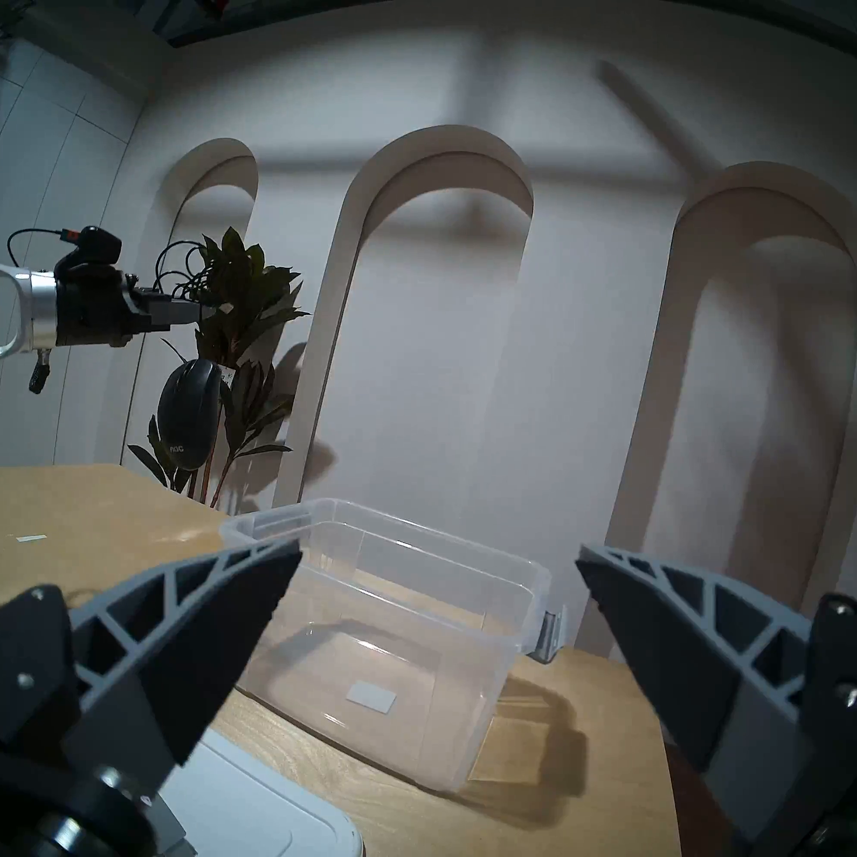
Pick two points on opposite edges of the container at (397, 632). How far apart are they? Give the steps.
Physical span ~ 23.4 cm
Edges: (328, 738), (399, 519)
Span in the image = sqrt((399 - 328)**2 + (738 - 519)**2) = 230 px
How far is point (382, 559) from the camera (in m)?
0.50
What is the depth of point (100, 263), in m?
0.35
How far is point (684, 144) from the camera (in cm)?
132.9
